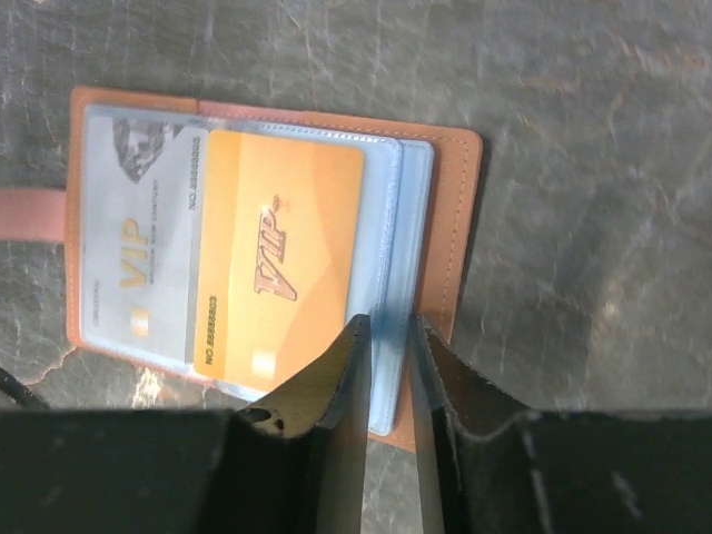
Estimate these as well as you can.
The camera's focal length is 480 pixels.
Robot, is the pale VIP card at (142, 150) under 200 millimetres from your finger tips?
yes

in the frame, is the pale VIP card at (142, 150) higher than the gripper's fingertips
yes

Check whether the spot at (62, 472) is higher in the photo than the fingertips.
no

